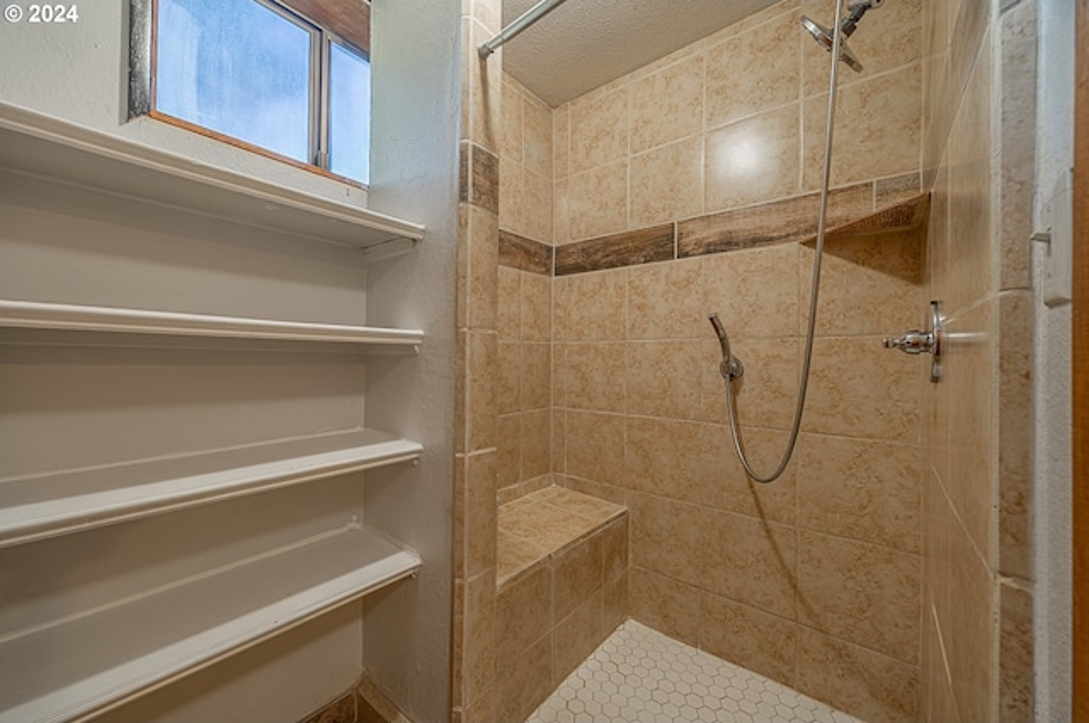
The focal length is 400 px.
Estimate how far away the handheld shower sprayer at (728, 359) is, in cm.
134.3
